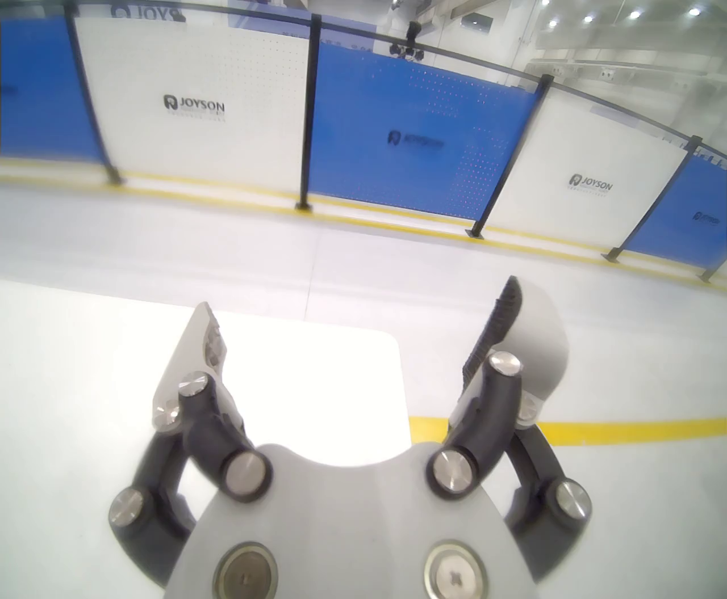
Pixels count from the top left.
Operator: Ranking the point at (98,464) and the point at (247,77) by distance from the camera, which comes out farther?
Robot: The point at (247,77).
Operator: Compute the depth of the point at (525,144) in camera coordinates. Use meters.
Robot: Approx. 1.89 metres.
Operator: Estimate the distance from the camera to the point at (154,243). Use meters.
Robot: Approx. 1.57 metres.
